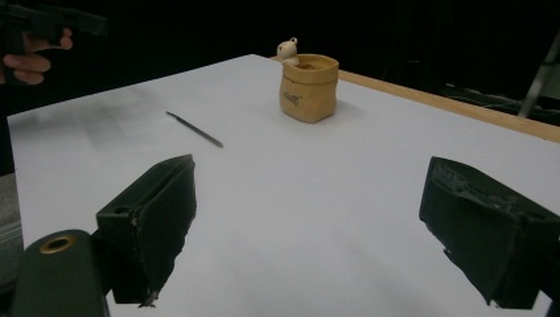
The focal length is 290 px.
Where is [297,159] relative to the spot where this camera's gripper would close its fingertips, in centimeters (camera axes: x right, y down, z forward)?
(1.3, -0.8, 22.0)

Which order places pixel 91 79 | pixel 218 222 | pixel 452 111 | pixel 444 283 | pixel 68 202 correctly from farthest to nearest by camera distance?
pixel 91 79 → pixel 452 111 → pixel 68 202 → pixel 218 222 → pixel 444 283

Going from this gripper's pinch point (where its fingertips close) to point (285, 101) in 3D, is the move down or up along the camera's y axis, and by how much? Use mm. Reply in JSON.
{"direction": "up", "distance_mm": 91}

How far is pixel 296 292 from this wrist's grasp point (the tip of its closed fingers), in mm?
120

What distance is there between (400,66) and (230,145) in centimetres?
150.6

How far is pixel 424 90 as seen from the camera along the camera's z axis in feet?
5.286

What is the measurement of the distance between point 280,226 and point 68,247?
0.197 m

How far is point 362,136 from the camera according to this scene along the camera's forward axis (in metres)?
0.366

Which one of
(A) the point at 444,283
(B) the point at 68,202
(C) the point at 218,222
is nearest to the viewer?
(A) the point at 444,283

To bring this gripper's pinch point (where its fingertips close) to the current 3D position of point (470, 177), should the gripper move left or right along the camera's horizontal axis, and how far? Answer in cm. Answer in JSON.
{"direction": "right", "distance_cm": 4.0}

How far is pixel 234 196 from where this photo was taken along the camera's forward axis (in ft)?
0.932

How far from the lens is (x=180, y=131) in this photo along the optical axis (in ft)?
1.314

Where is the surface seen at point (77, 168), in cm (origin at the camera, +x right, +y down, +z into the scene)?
(-23.9, 1.1, 33.8)

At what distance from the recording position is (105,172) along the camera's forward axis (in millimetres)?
328

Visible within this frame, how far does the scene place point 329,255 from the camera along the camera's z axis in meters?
0.222

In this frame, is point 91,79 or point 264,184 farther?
point 91,79

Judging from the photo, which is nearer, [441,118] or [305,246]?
[305,246]

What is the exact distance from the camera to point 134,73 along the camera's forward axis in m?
1.089

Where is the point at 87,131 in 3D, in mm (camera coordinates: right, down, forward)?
(-278, -41, 414)

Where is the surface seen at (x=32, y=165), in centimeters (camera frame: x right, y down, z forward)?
(-30.2, 0.8, 34.8)

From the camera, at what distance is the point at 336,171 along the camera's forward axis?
31.0 centimetres

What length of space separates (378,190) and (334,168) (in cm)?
5.3

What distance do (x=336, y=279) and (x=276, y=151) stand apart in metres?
0.177

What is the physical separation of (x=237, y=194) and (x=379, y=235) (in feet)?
0.449

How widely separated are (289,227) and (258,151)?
0.420 ft

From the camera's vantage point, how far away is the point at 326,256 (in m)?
0.220

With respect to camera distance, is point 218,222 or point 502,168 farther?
point 502,168
